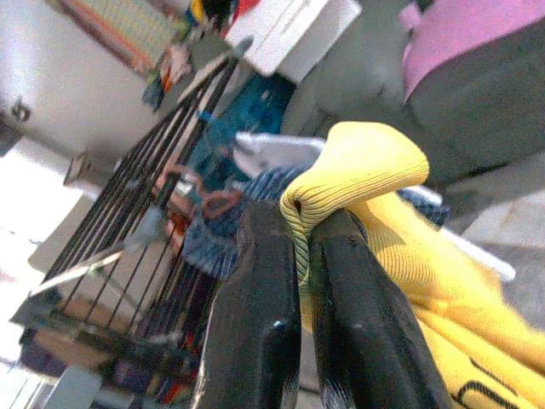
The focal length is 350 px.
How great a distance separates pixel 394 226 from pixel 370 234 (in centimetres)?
1.6

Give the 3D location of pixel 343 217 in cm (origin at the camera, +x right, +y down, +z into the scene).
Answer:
(1.6, 0.3, 8.3)

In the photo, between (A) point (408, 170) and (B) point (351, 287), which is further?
(A) point (408, 170)

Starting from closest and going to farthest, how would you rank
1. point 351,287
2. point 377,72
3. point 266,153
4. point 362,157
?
point 351,287, point 362,157, point 266,153, point 377,72

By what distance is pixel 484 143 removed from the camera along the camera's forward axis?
881 millimetres

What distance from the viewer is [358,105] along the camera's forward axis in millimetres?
905

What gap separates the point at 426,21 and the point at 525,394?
3.549 ft

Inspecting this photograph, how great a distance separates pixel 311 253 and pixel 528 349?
0.07m

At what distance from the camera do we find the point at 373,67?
86.6 centimetres

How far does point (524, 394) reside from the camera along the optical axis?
9.1 centimetres

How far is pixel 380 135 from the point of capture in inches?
3.96

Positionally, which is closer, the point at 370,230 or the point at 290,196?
the point at 290,196

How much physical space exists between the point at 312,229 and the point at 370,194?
18 mm

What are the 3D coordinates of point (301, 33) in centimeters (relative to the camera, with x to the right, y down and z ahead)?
(7.5, -49.5, 99.3)

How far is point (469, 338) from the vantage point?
10.4 centimetres

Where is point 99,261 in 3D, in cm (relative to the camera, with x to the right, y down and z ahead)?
(-28.3, 9.1, 55.0)

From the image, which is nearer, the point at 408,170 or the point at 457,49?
the point at 408,170

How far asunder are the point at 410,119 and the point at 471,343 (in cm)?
88.8

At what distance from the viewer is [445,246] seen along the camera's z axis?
129 mm

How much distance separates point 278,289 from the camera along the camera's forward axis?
63 millimetres

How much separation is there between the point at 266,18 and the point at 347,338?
1109 millimetres

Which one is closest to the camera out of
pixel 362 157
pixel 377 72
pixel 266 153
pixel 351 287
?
pixel 351 287

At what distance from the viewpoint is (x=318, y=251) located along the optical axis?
0.07m
